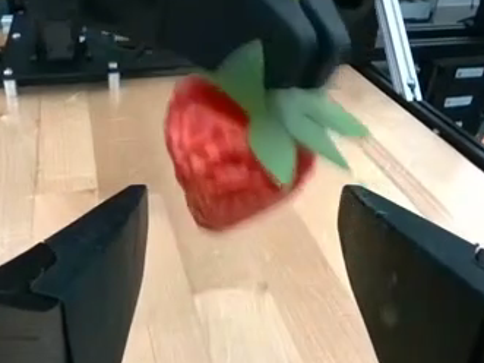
the red toy strawberry at pixel (225, 160) offset left or right: left: 6 mm
